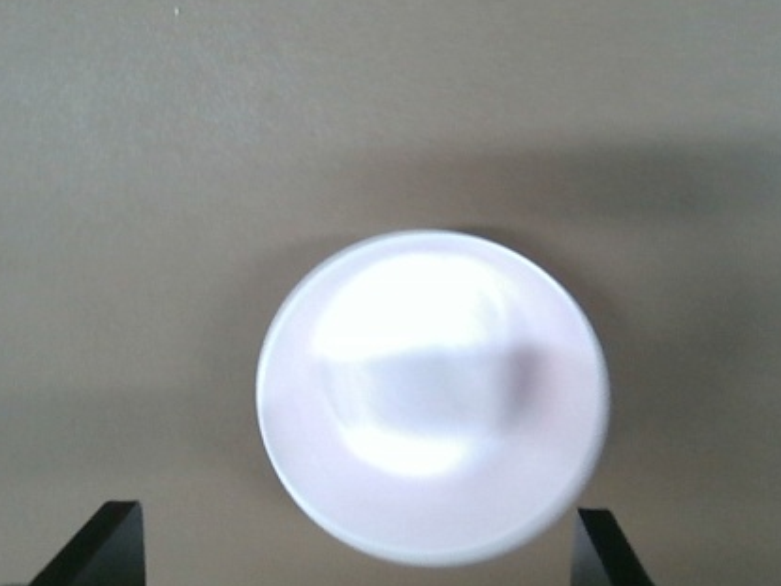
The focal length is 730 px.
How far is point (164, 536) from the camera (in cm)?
30.8
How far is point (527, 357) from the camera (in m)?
0.280
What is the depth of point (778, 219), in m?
0.287
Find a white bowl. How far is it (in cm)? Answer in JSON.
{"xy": [433, 377], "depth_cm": 28.7}
